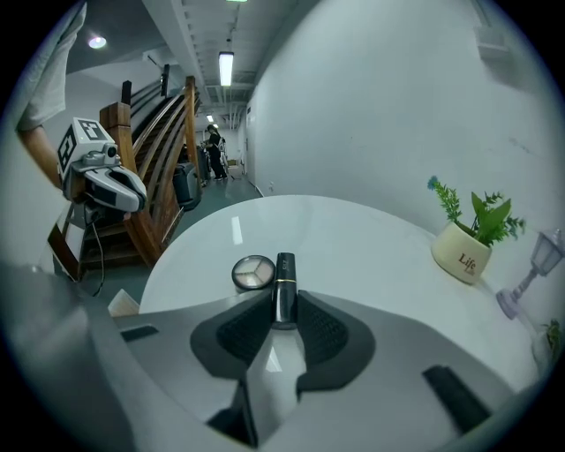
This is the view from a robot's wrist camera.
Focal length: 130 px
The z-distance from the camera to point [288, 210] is 31 cm.
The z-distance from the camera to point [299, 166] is 98 cm.
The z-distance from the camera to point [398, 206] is 37 cm.
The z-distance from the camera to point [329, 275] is 16 cm.
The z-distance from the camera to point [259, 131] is 203 cm.
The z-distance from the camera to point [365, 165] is 47 cm.
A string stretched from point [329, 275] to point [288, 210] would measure 19 cm.
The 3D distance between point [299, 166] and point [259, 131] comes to 171 cm.
